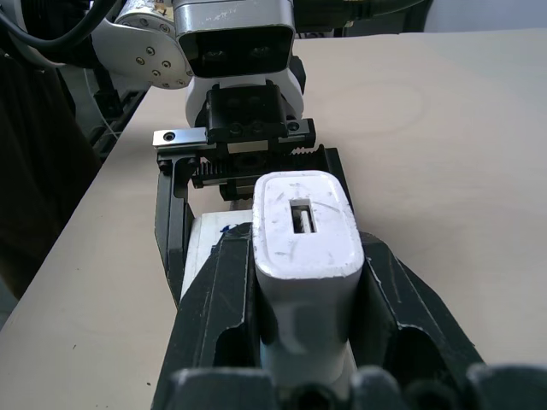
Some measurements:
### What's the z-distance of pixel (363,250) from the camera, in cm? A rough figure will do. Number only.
8

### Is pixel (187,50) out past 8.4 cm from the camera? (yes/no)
Yes.

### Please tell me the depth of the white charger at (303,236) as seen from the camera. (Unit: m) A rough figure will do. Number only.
0.07

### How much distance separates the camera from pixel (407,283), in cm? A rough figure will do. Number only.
7

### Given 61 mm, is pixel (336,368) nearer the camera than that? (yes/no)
No.

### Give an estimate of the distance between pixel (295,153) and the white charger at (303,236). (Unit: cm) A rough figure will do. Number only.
10

